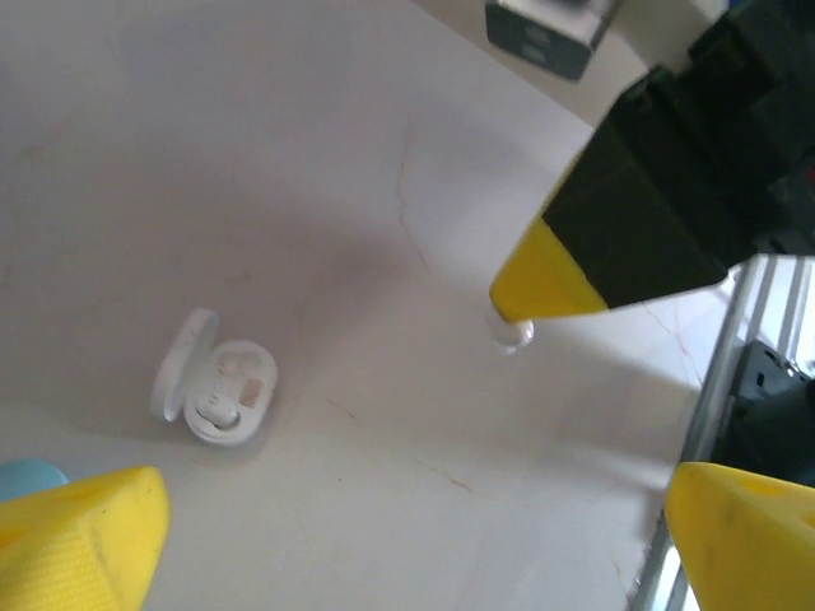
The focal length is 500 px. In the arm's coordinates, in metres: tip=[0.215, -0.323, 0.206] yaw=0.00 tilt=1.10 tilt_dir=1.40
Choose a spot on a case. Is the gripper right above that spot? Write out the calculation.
Case: at (217, 388)
Where the gripper would land: (299, 595)
Gap right in the picture ≈ -0.057 m
Gap up in the picture ≈ 0.093 m
Picture right, in the arm's axes = (cos(yaw), sin(yaw)) = (cos(0.00), sin(0.00)) = (1.000, 0.000)
Picture up, in the arm's axes = (-sin(yaw), cos(yaw)) = (0.000, 1.000)
Move = gap right × picture right + gap up × picture up = -0.057 × (1.000, 0.000) + 0.093 × (0.000, 1.000) = (-0.057, 0.093) m
Goal = tip + move = (0.215, -0.323) + (-0.057, 0.093) = (0.158, -0.230) m
Length of the move = √((-0.057)² + 0.093²) = 0.109 m
Lined up (within 0.02 m)? 0.109 ≥ 0.02, so no
